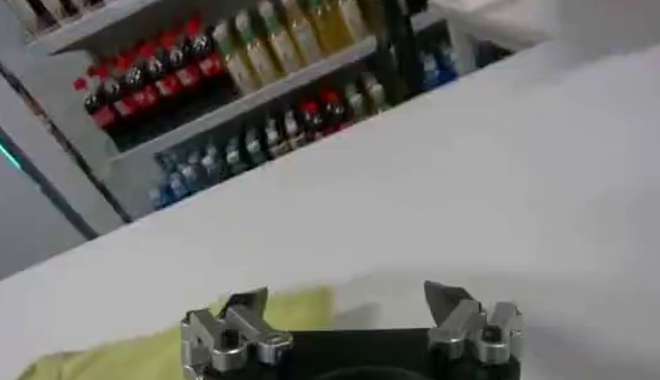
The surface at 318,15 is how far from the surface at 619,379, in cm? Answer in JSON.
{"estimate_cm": 116.4}

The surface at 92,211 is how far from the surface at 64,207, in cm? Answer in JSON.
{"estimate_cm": 11.8}

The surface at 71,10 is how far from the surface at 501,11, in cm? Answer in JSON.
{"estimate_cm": 110.4}

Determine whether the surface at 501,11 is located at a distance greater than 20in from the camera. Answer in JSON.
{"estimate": true}

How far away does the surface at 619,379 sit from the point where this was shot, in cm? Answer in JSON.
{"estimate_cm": 17.5}

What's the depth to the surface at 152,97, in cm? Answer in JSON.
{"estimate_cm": 120.6}

